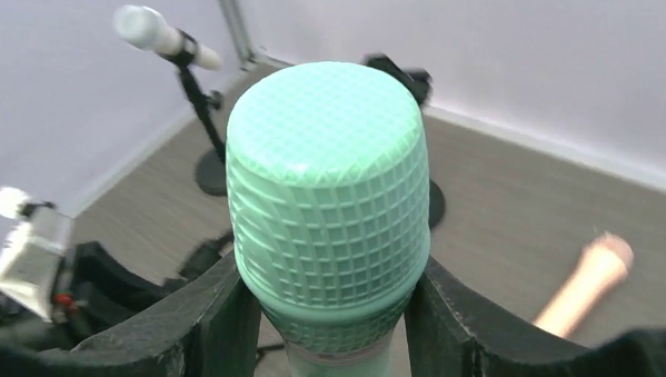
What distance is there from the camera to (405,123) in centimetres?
8.9

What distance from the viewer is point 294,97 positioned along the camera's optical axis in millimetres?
93

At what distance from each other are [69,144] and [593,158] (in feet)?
2.734

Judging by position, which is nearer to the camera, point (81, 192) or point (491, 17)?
point (491, 17)

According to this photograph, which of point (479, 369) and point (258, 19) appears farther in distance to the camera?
point (258, 19)

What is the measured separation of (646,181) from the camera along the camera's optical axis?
2.087ft

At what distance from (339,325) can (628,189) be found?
2.156ft

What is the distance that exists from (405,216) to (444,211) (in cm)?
57.7

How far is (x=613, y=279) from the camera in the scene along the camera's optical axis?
20.54 inches

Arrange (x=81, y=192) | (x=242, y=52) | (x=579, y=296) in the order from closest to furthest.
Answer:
1. (x=579, y=296)
2. (x=81, y=192)
3. (x=242, y=52)

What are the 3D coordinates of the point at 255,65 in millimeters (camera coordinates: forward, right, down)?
(1020, -163, -259)

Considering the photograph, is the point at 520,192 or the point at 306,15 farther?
the point at 306,15

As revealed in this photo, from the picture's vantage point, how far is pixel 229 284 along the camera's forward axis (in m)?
0.107

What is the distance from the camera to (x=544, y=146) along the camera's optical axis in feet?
2.331

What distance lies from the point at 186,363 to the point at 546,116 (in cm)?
73.0

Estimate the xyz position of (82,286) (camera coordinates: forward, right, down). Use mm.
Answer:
(360, -187, 73)

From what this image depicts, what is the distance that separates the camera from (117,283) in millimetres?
402

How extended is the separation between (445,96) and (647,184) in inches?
12.82

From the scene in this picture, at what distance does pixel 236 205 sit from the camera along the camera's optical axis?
0.097m

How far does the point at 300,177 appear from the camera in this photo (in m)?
0.083

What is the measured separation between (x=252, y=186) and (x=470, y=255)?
0.562 meters

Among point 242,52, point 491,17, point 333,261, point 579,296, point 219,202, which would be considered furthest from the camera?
point 242,52

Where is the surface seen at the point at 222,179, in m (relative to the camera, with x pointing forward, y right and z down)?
(0.758, -0.172, -0.014)
